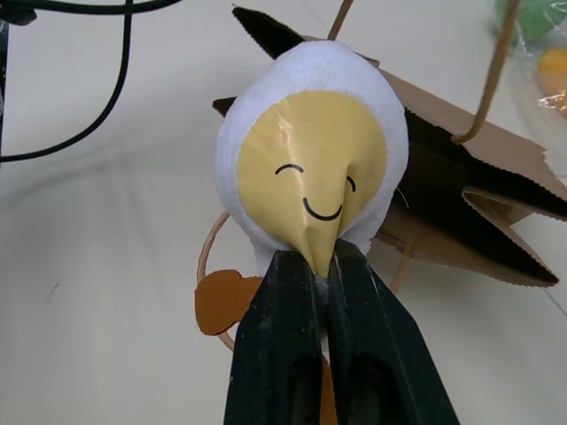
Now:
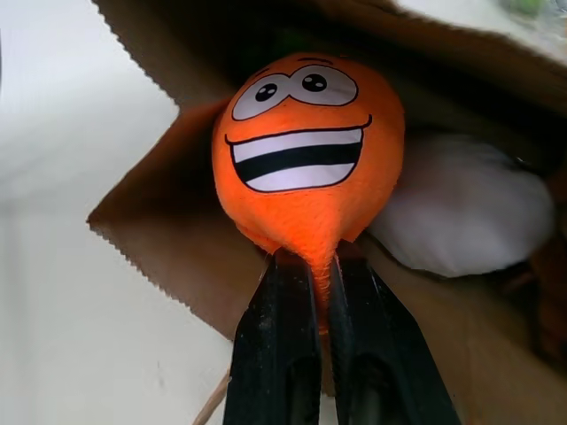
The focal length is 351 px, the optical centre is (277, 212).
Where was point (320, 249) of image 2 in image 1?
moved
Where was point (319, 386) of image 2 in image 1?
on the gripper
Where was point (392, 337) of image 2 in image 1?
on the gripper
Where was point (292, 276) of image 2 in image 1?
on the gripper
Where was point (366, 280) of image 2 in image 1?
on the gripper
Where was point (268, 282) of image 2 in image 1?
on the gripper
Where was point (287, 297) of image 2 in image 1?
on the gripper
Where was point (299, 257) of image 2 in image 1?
on the gripper
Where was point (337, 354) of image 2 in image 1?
on the gripper
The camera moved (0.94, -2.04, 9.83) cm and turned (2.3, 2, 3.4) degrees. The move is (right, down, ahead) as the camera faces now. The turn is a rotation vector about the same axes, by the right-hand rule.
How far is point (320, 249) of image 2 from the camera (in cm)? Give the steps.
Match in image 1: it moved, so can't triangulate
Depth by eye ~ 8.8 cm
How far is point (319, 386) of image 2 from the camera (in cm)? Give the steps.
Match in image 1: it moves with the camera, so can't triangulate
Depth by eye ~ 6.4 cm
